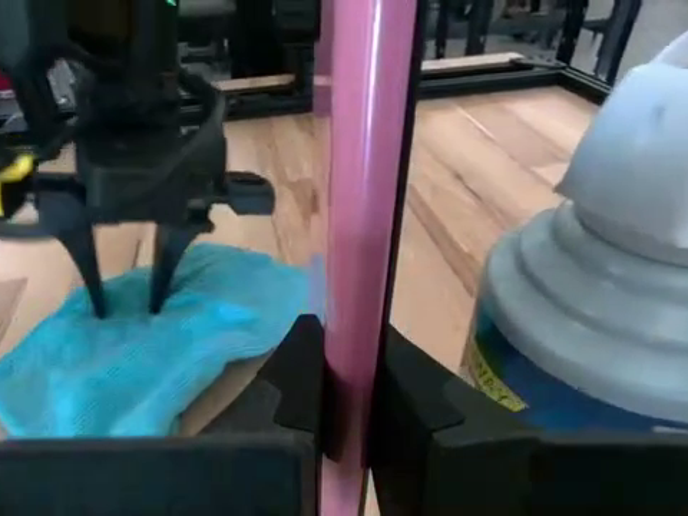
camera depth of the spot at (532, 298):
16 centimeters
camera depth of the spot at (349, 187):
7 centimeters
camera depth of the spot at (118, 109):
24 centimeters
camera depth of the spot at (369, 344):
8 centimeters
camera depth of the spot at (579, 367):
14 centimeters
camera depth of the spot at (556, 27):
286 centimeters
